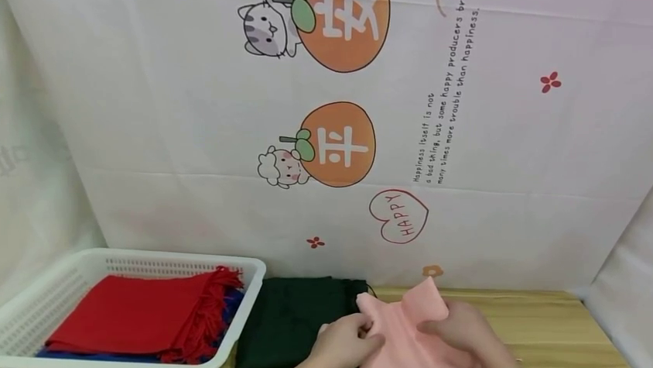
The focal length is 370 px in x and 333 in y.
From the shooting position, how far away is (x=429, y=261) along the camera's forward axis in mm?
730

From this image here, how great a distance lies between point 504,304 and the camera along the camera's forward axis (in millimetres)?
710

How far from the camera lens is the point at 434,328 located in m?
0.56

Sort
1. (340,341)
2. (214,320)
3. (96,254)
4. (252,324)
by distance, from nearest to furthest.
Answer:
(340,341)
(214,320)
(252,324)
(96,254)

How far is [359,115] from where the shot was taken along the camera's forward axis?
587 millimetres

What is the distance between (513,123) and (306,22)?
34.7 centimetres

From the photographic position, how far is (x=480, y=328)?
19.34 inches

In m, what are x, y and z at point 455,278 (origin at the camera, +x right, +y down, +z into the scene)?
(0.277, 0.225, 0.749)

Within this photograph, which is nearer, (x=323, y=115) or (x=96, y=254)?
(x=323, y=115)

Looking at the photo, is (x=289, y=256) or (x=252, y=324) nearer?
(x=252, y=324)

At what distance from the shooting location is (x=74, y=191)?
2.324 ft

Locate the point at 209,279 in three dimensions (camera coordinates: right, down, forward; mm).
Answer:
(-197, 183, 650)

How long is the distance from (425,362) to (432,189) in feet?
1.07

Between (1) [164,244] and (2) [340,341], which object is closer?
(2) [340,341]

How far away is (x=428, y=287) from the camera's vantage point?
0.63m

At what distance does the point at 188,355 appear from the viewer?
54.8cm

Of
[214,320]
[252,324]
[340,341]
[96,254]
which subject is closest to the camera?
[340,341]

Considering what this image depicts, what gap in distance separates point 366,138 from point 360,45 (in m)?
0.15

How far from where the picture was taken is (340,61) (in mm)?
547

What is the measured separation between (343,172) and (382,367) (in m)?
0.36

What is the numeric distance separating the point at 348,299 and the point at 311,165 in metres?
0.30

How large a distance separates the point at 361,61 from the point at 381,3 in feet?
0.27

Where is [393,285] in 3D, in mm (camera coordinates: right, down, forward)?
(148, 249, 785)
